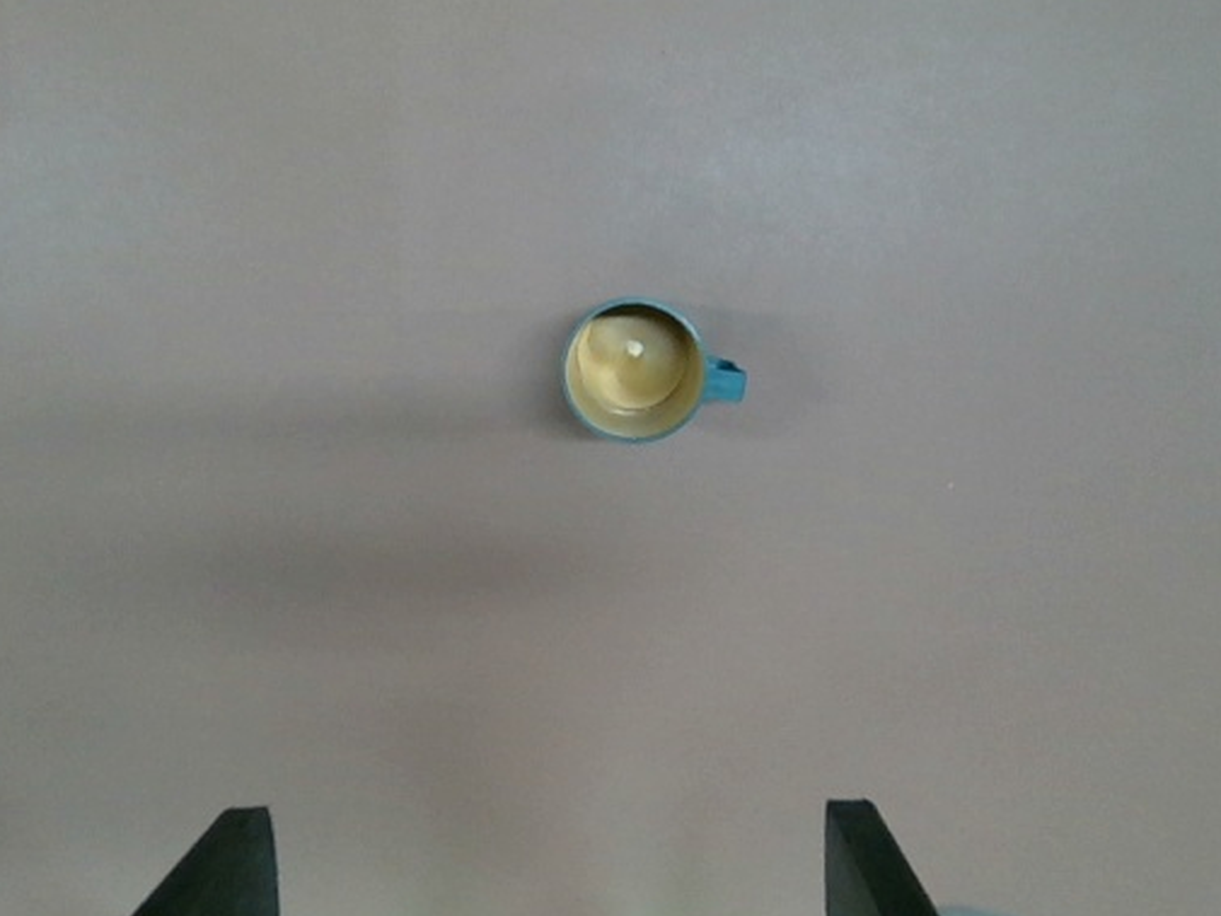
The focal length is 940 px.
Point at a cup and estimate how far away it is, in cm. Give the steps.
Location: (641, 368)
Edges: (568, 402), (699, 339)
Span in pixels = √((699 - 568)² + (402 - 339)²) = 145 px
Actual span ≈ 9.0 cm
Depth = focal length × actual span / span in pixels = 940 × 9.0 / 145 = 58.3 cm
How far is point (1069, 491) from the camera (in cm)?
62.9
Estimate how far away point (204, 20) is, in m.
0.58
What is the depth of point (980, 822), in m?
0.69
